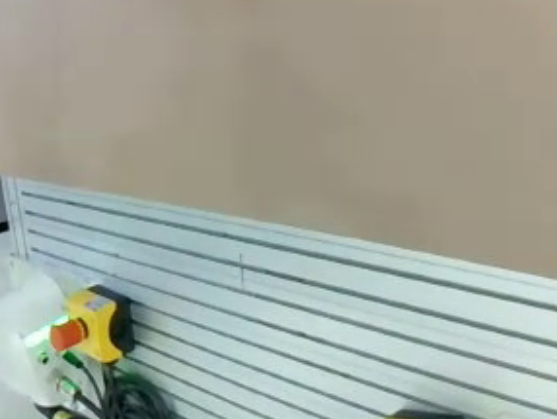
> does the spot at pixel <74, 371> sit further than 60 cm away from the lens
Yes
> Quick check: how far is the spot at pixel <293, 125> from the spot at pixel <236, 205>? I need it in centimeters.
roughly 8.7 cm
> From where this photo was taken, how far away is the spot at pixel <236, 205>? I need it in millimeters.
It's 527 mm away.
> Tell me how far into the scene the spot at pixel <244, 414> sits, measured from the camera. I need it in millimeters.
That's 809 mm.
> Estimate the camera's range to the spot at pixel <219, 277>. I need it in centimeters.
Close to 77.6 cm.
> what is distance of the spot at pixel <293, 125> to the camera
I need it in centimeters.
47.2 cm or so.
